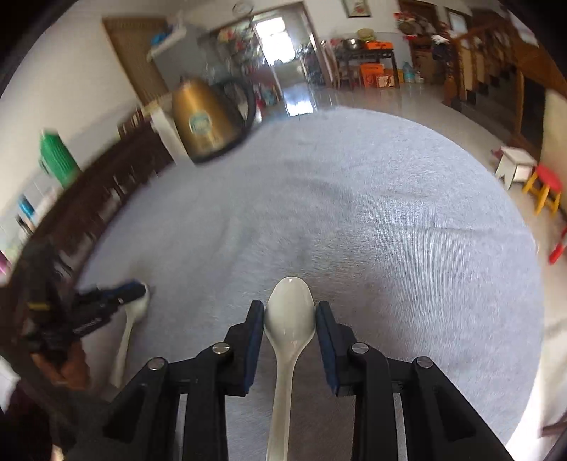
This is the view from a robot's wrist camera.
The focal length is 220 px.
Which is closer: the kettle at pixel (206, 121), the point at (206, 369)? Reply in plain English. The point at (206, 369), it seems.
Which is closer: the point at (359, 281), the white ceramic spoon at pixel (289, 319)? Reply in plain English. The white ceramic spoon at pixel (289, 319), it seems.
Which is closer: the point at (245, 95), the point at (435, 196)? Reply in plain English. The point at (435, 196), it seems.
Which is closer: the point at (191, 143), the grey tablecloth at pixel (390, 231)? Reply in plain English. The grey tablecloth at pixel (390, 231), it seems.
